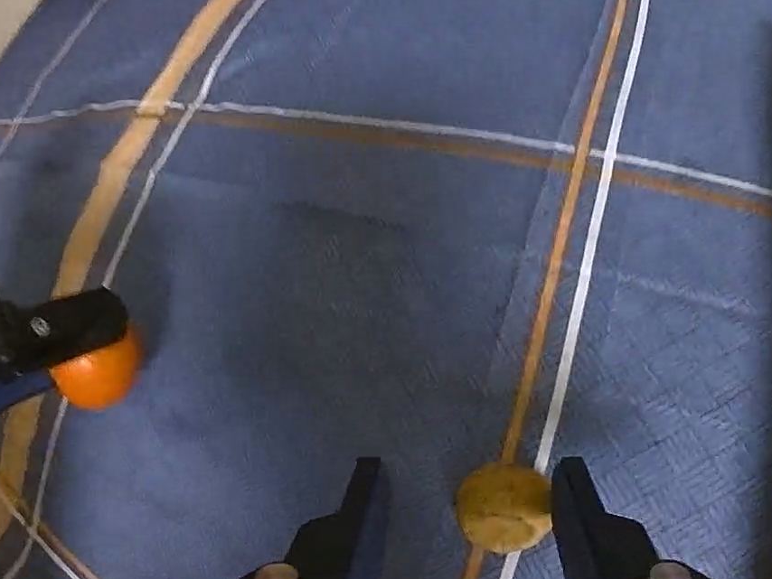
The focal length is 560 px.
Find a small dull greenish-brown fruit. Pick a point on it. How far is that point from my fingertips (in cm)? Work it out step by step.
Where the fingertips would meet: at (469, 483), depth ≈ 12.9 cm
Small dull greenish-brown fruit: at (504, 515), depth ≈ 12.9 cm
Forward = object depth - fingertip depth = 12.9 - 12.9 = 0.0 cm
Right of the fingertips ≈ 0.9 cm
Down from the fingertips ≈ 0.8 cm
Straight-line distance = sqrt(forward^2 + right^2 + down^2) = sqrt(0.0^2 + 0.9^2 + 0.8^2) = 1.2 cm
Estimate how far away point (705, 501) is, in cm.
13.4
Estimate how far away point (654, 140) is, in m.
0.172
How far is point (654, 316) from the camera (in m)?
0.154
